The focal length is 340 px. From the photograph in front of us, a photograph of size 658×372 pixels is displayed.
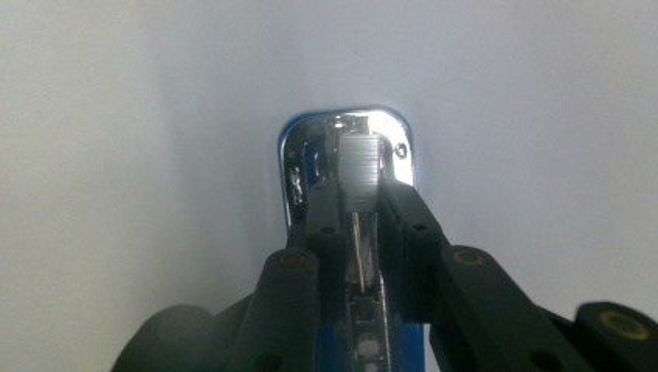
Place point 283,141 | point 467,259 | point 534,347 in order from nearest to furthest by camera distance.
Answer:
point 534,347 < point 467,259 < point 283,141

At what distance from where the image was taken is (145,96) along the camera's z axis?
149mm

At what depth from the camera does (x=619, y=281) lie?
14.9 cm

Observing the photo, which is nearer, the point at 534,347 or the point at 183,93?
the point at 534,347

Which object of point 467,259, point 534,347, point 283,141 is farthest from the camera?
point 283,141

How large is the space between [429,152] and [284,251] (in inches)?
3.81

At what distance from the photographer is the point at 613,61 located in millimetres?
143

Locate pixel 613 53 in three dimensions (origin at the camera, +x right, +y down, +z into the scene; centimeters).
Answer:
(12.1, -5.6, 14.3)

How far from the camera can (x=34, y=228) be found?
0.505 feet

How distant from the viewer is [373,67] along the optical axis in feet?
0.479

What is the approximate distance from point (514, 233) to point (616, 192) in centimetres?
4.7

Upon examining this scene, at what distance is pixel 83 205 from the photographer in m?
0.153

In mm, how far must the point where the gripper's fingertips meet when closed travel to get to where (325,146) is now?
30

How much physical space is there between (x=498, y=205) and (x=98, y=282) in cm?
18.5

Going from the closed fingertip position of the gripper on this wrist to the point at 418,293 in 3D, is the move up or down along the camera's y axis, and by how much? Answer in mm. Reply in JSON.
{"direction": "down", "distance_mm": 18}

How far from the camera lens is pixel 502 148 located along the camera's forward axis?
14.6cm

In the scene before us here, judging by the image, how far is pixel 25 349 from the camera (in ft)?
0.517

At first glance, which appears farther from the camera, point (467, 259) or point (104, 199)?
point (104, 199)

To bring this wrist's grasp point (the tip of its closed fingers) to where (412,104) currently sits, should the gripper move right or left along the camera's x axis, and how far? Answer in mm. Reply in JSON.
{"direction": "right", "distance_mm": 27}

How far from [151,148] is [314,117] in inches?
2.98

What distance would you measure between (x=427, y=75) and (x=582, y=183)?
0.272 feet

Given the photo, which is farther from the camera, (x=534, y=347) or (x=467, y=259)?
(x=467, y=259)

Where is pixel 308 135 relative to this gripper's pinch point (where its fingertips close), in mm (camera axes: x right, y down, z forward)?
(-17, -26, 21)

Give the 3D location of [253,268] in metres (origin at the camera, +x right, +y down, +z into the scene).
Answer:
(-0.034, 0.038, 0.153)

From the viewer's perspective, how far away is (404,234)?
0.075 metres

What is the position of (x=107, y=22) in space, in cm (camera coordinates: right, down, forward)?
(-9.7, -7.2, 14.8)

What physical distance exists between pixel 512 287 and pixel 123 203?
0.157m
